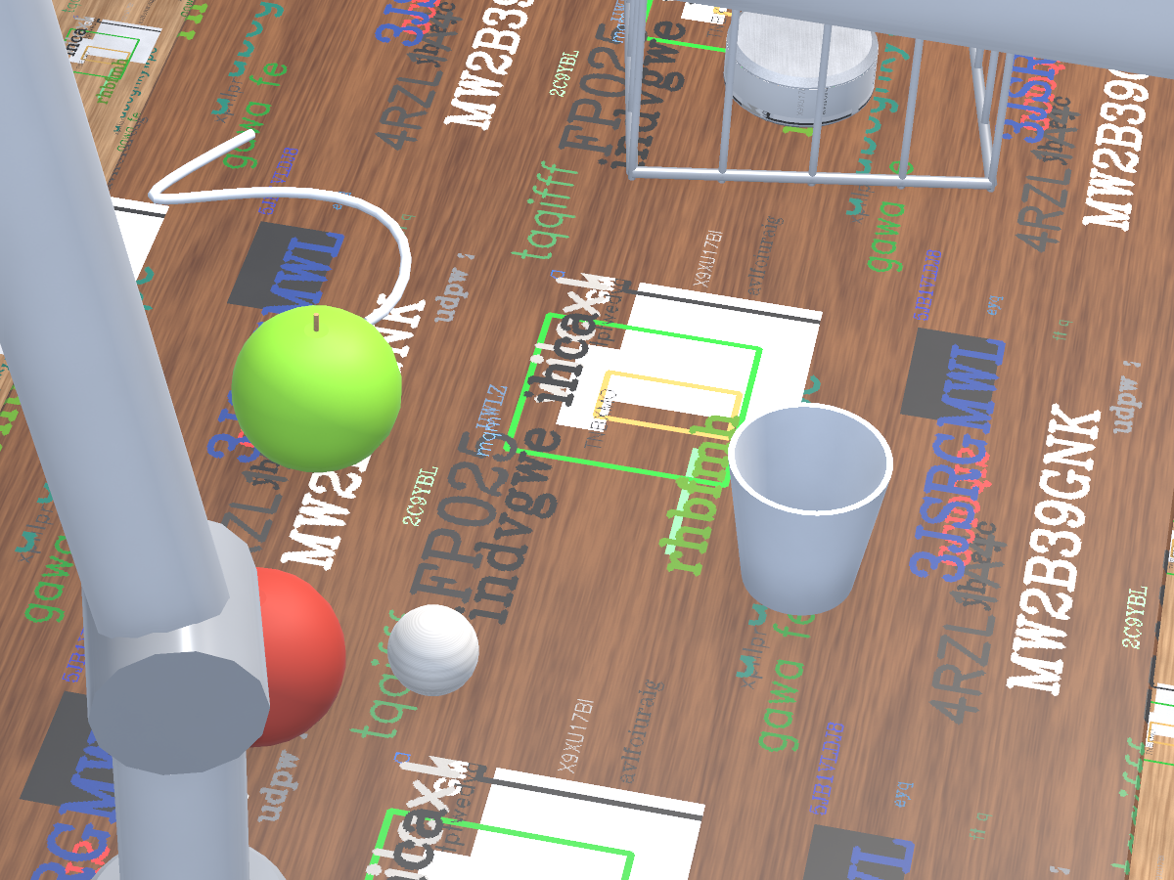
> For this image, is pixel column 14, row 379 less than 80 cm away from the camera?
No.
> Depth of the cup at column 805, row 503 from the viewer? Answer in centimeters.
186 cm.
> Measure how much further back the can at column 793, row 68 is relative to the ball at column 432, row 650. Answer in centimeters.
34 cm.
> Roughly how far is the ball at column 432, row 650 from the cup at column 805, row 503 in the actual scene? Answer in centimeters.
22 cm.
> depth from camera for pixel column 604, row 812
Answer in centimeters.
173 cm.
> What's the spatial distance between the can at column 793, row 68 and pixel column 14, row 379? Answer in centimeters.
78 cm.
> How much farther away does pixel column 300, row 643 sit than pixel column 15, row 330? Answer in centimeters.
34 cm.
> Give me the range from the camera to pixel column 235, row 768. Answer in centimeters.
156 cm.
